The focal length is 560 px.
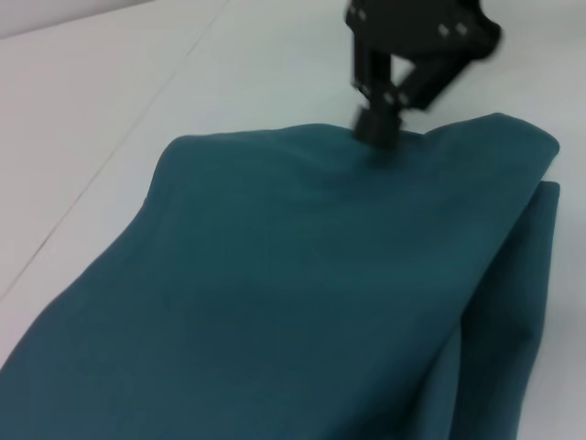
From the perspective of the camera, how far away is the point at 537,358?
243 millimetres

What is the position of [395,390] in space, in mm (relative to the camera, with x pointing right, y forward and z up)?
(44, 230, -68)

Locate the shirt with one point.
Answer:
(302,293)

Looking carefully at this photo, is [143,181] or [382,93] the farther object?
[143,181]

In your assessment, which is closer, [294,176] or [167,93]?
[294,176]

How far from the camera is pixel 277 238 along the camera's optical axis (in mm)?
299

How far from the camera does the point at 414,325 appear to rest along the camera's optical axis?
237 mm

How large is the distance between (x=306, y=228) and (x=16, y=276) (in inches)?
10.60

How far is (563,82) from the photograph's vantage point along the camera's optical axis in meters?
0.36

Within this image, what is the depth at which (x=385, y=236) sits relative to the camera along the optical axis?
0.28m

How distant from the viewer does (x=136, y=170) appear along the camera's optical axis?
1.616ft

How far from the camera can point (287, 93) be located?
19.16 inches

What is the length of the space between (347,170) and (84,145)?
34.9 centimetres

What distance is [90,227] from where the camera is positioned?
1.496 ft

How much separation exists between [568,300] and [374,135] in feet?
0.41

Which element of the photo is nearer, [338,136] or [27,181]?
[338,136]

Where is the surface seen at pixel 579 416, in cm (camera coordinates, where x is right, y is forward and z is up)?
(11.4, 22.0, -7.6)

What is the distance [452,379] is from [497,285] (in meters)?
0.05
